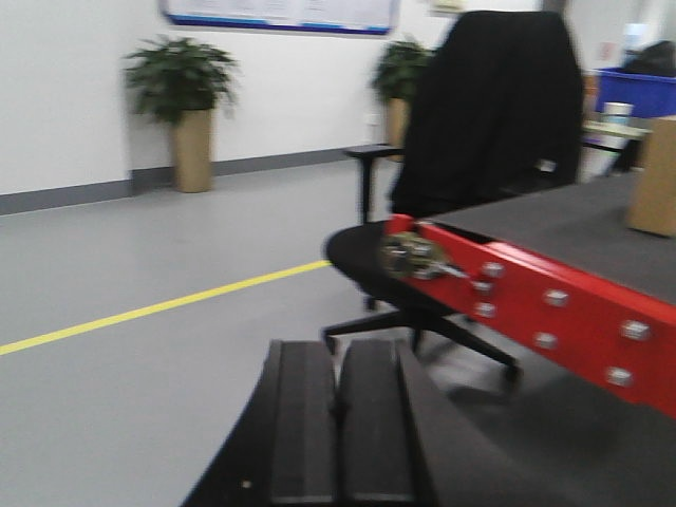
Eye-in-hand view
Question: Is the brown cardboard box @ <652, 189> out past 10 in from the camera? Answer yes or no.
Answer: Yes.

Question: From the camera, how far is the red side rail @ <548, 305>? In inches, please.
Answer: 24.9 in.

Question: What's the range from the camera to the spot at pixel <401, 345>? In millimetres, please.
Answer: 113 mm.

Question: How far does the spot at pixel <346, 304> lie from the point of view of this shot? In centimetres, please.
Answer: 216.5 cm.

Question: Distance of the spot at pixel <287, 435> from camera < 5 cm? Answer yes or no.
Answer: No.

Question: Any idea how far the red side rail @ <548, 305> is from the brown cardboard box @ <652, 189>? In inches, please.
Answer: 12.9 in.

